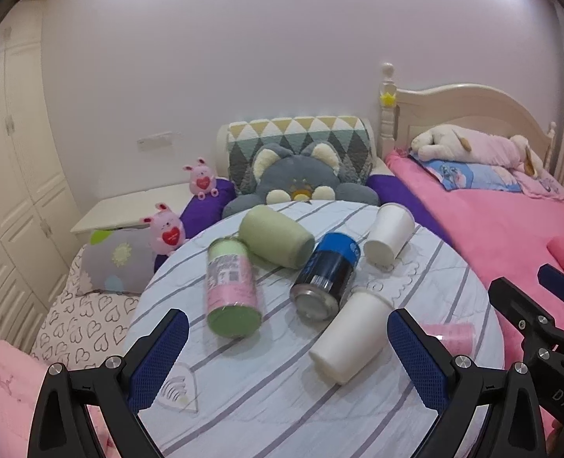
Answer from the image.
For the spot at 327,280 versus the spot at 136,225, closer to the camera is the spot at 327,280.
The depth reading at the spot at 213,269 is 11 in.
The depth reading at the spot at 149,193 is 51 in.
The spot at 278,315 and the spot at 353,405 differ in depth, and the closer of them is the spot at 353,405.
